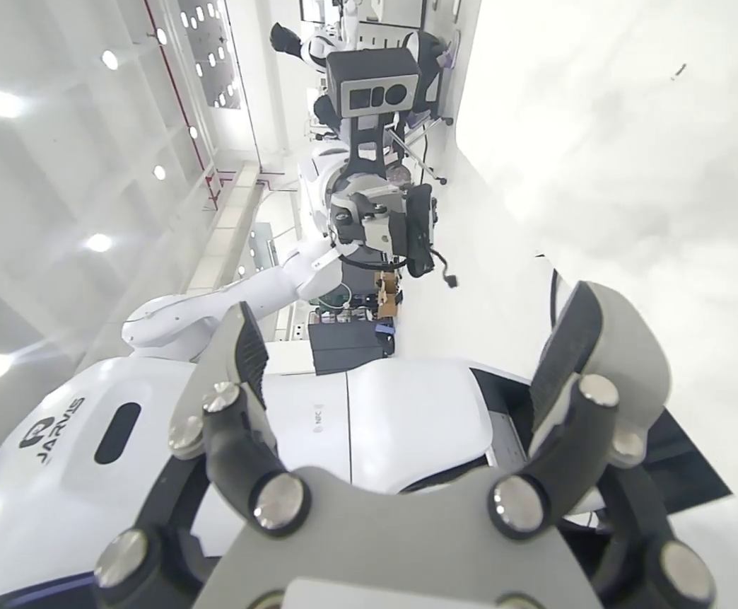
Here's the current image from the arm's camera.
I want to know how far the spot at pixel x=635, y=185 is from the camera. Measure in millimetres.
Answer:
It's about 247 millimetres away.
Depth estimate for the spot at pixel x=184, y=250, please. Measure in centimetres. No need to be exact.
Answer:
The spot at pixel x=184, y=250 sits about 628 centimetres away.
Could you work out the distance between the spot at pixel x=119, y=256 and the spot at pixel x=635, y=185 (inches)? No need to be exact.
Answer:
The distance is about 253 inches.
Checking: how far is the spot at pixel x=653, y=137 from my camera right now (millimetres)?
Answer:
Close to 228 millimetres.
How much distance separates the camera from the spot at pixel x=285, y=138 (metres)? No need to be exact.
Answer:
Roughly 6.57 metres.
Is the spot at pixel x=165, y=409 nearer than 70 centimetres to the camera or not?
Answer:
yes
